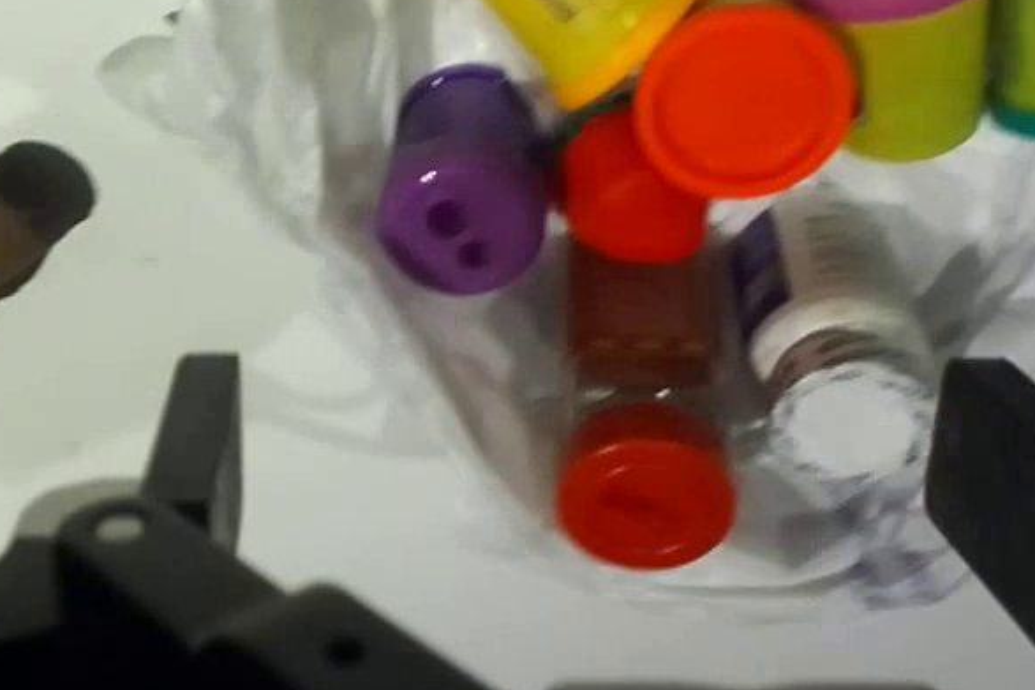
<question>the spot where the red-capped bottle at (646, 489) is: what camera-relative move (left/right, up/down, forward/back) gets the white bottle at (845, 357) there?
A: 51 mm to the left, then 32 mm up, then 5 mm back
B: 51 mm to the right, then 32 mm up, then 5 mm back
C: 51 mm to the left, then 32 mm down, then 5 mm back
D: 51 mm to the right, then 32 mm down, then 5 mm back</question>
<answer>C</answer>
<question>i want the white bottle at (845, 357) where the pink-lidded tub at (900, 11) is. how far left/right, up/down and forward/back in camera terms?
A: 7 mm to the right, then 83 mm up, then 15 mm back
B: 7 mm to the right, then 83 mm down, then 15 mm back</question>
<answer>A</answer>
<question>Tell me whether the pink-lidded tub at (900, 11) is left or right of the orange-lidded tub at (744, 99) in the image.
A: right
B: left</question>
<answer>A</answer>
